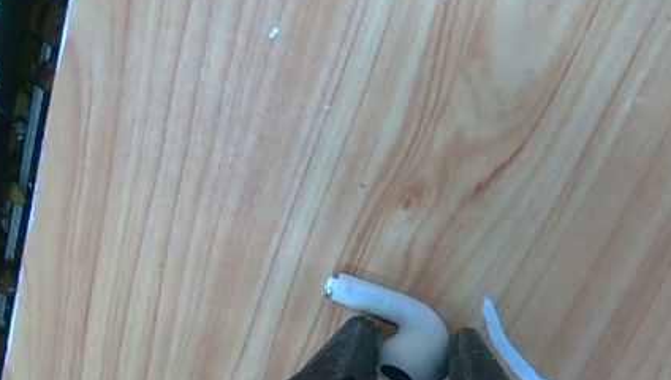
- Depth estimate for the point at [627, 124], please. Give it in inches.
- 5.1 in.
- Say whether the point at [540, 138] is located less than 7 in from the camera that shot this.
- Yes.
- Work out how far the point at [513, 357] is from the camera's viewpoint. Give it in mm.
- 146 mm.
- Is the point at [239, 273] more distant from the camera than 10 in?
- No.
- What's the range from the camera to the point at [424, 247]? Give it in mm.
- 142 mm.
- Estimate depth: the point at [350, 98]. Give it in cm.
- 13.7 cm.
